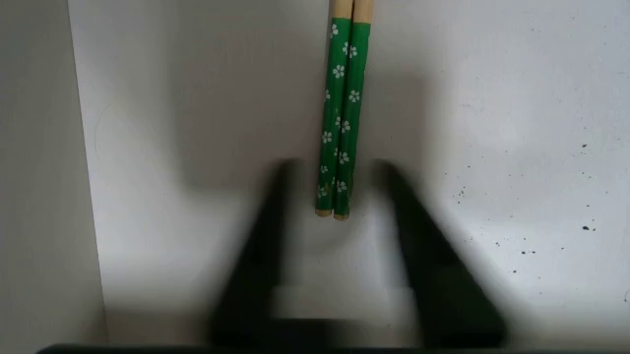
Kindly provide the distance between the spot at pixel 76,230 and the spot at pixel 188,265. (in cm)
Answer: It's about 4.7 cm.
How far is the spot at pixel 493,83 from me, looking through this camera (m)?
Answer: The spot at pixel 493,83 sits about 0.125 m away.
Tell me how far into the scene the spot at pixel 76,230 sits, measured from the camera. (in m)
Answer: Approximately 0.131 m.
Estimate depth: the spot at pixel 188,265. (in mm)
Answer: The camera is 149 mm from the spot at pixel 188,265.
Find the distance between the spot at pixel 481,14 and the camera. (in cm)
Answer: Roughly 11.6 cm.
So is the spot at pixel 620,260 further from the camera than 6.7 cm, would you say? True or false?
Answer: true
